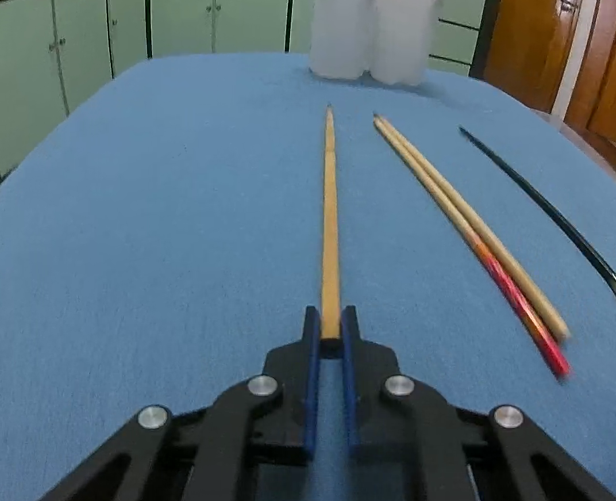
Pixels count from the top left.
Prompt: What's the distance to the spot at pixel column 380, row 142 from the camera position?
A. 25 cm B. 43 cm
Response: A

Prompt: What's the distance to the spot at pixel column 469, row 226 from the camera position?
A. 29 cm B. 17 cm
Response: B

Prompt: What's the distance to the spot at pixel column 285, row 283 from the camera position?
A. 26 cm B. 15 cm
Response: B

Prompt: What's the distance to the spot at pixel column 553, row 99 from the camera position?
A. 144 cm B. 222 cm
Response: B

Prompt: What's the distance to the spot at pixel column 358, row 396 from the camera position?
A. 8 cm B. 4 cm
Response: A

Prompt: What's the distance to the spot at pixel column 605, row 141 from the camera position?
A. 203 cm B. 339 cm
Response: A

